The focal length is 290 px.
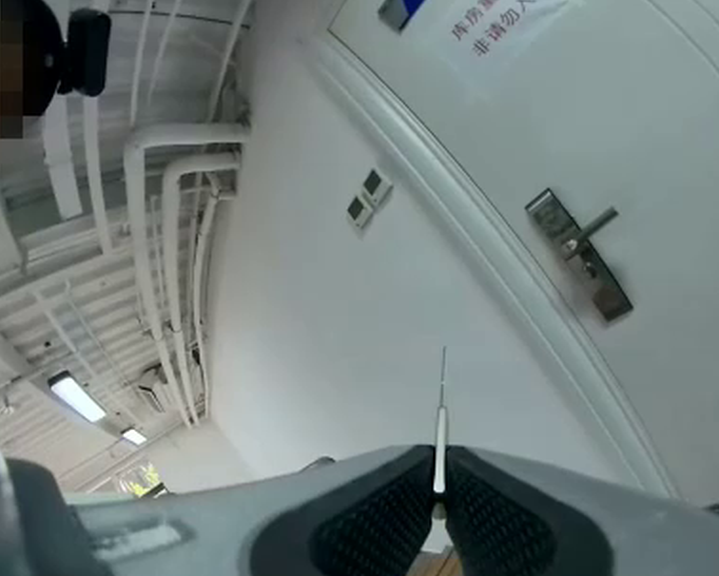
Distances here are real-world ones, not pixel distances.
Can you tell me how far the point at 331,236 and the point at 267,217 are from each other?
1.428ft

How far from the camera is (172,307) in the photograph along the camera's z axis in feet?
6.30

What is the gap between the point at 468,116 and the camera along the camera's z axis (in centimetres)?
57.7

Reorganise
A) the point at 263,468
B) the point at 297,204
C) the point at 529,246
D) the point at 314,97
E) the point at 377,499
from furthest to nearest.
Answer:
the point at 263,468
the point at 297,204
the point at 314,97
the point at 529,246
the point at 377,499

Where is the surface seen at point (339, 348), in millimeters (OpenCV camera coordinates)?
(-88, 255, 1221)

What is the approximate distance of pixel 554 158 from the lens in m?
0.47

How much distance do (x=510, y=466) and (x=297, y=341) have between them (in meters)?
1.44

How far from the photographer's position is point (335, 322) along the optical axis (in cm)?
117.5

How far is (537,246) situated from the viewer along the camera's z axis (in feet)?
1.82

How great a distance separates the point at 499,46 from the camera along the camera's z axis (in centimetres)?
47.2

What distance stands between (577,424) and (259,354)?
1801 millimetres

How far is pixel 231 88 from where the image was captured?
3.894 ft

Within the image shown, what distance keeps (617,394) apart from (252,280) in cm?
165.6

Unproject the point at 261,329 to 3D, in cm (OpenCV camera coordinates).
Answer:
(-58.1, 24.0, 172.4)

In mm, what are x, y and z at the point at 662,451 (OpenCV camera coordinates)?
(769, 447, 417)

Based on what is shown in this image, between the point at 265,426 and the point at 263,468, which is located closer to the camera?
the point at 265,426

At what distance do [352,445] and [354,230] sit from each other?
1168 mm

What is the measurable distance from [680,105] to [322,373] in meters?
1.55

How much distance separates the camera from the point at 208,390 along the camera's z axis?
12.148 feet

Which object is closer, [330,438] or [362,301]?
[362,301]

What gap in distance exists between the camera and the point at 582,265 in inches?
19.17

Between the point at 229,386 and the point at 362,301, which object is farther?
the point at 229,386

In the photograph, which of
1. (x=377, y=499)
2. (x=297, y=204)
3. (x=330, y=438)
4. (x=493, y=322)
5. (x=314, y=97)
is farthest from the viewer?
(x=330, y=438)
